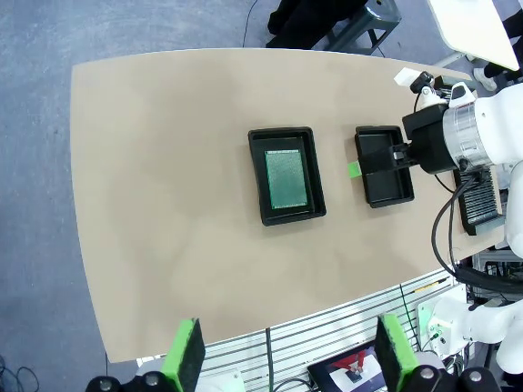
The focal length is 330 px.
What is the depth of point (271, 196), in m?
0.66
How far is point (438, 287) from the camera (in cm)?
100.7
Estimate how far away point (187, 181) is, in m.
0.60
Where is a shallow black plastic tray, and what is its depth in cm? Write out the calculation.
Location: (284, 138)
Edge pixels: (279, 128), (294, 221)
Size in pixels = √((294 - 279)² + (221 - 128)²) = 94 px
Physical size ≈ 19.0 cm
Distance = focal length · physical size / size in pixels = 330 · 19.0 / 94 = 66.7 cm
